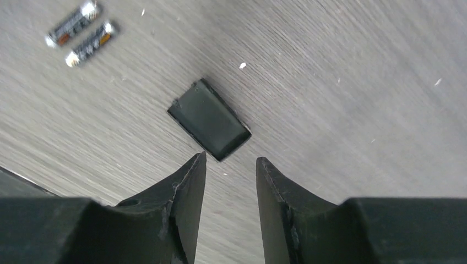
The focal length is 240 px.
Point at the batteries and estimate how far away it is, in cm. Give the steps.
Location: (89, 44)
Edges: (68, 65), (113, 25)
Size in pixels = √((113 - 68)² + (65 - 25)²) = 60 px
True size ≈ 4.4 cm
Distance = focal length × true size / size in pixels = 240 × 4.4 / 60 = 17.6 cm
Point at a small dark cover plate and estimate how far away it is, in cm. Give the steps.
Location: (209, 119)
Edges: (184, 93), (236, 150)
Size in pixels = √((236 - 184)² + (150 - 93)²) = 77 px
True size ≈ 6.5 cm
Distance = focal length × true size / size in pixels = 240 × 6.5 / 77 = 20.3 cm
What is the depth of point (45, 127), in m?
0.188
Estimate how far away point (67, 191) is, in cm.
20.9
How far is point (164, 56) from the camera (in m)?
0.179
